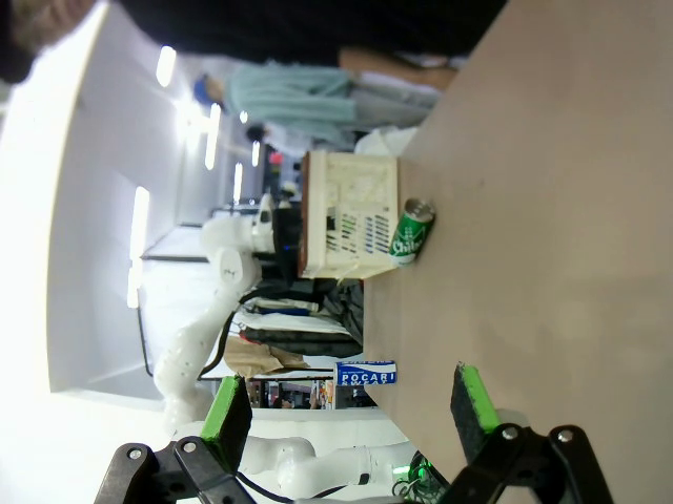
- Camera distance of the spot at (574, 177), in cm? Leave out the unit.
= 28.2
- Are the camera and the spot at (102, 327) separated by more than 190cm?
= yes
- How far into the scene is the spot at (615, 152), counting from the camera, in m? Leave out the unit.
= 0.230
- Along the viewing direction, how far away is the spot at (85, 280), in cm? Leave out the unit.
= 228.9
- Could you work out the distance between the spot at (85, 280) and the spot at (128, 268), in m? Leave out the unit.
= 0.562
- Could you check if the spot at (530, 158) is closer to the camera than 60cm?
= yes
